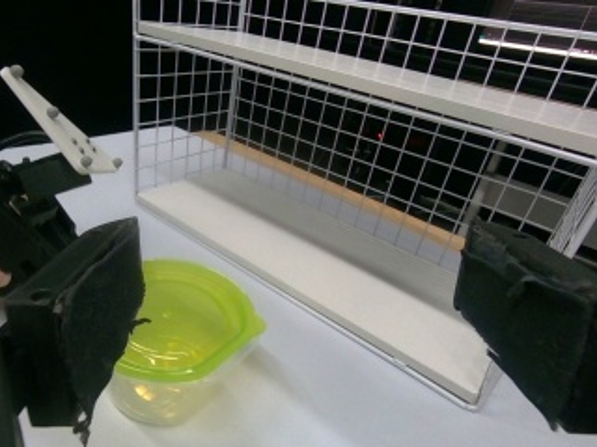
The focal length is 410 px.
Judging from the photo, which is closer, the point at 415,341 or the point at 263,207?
the point at 415,341

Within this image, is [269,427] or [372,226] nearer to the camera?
[269,427]

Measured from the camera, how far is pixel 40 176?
9.44 inches

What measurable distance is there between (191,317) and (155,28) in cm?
27.9

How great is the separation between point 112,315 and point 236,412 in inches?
8.34

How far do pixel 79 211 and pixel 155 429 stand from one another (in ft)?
0.937

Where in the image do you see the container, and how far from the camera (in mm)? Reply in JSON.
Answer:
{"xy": [181, 323], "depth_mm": 240}

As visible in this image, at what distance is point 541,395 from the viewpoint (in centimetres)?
7.5

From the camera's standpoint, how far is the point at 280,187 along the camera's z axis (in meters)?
0.588

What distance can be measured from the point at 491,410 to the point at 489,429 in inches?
0.70

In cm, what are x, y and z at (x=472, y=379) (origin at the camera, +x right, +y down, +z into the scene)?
(12.7, 11.5, 31.1)

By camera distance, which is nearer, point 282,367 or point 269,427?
point 269,427

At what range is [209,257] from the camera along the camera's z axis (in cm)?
40.4

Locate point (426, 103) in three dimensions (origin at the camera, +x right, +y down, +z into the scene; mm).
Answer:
(77, -73, 255)

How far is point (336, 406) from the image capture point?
28.1 cm

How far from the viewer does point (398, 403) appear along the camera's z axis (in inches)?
11.64

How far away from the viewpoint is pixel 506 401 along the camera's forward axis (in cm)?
31.9

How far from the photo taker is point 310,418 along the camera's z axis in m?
0.268
